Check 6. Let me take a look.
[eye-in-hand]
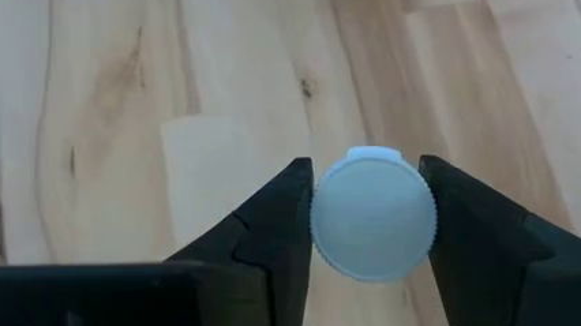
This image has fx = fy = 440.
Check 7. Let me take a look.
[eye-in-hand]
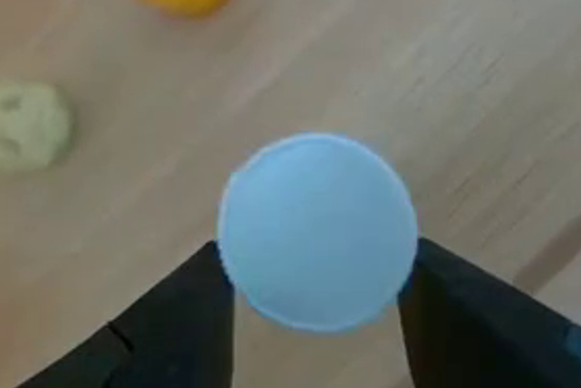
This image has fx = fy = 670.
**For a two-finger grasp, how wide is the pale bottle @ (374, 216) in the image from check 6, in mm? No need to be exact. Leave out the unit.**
26

